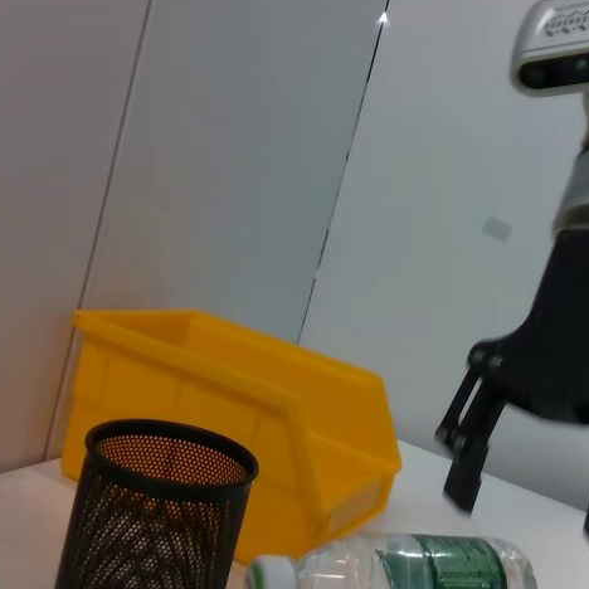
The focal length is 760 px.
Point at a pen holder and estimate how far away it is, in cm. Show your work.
Location: (157, 500)
Endpoints: (76, 497), (239, 530)
Size in the image = sqrt((239 - 76)**2 + (530 - 497)**2) = 166 px
Real size ~ 7.4 cm
Depth = focal length * real size / size in the image = 760 * 7.4 / 166 = 33.9 cm
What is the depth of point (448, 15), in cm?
88.4
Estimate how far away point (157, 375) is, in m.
0.504
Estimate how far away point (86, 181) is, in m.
0.530
